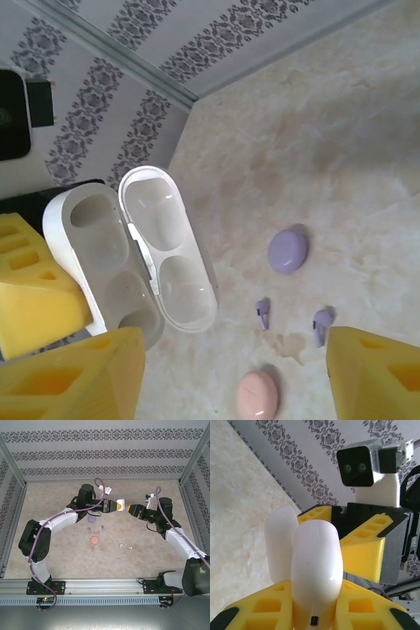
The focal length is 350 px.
### What distance is the point at (22, 295) from the camera at?
11.5 cm

### Could you check if the point at (293, 50) is closer to the camera than 40 cm? Yes or no?
no

### Looking at this photo, is the point at (18, 15) or the case at pixel (98, 253) farther from where the picture was taken?
the point at (18, 15)

